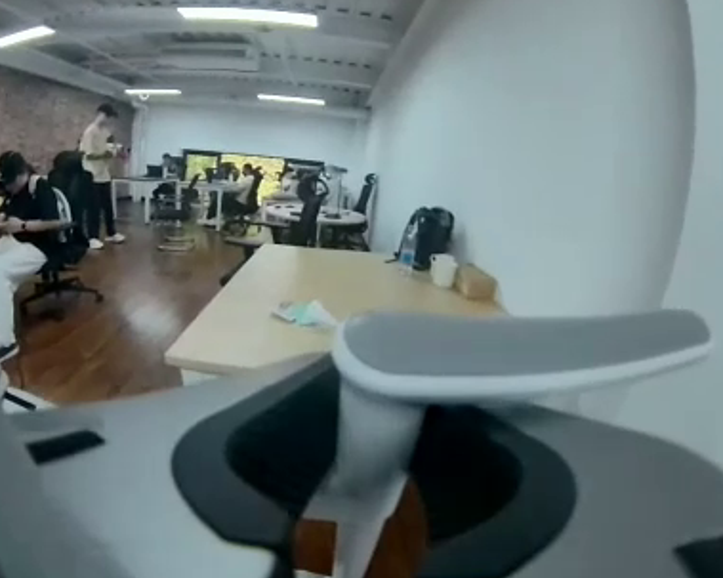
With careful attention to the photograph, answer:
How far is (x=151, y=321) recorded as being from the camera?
197.2 cm

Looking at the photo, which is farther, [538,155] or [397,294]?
[397,294]

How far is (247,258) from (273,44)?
3.738m

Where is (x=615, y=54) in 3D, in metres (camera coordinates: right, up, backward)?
(0.651, 0.545, -0.407)

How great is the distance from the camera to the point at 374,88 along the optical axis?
3.818m

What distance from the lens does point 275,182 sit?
14.531 feet

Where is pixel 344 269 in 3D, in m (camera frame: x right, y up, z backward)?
(-0.077, 0.082, -1.282)

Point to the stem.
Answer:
(351, 495)

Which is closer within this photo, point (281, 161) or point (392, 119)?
point (392, 119)

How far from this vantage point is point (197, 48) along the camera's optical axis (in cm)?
296.6

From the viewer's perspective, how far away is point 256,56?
323.3 cm

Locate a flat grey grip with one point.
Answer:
[521,348]

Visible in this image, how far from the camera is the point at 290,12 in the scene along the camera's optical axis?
1.572 metres

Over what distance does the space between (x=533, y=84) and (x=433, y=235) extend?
31.39 inches

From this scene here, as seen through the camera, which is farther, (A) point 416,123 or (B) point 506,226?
(A) point 416,123

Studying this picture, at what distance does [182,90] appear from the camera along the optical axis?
12.166 ft

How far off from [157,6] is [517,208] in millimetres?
4306

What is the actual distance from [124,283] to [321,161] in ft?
10.849

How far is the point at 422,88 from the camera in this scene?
1.873 m
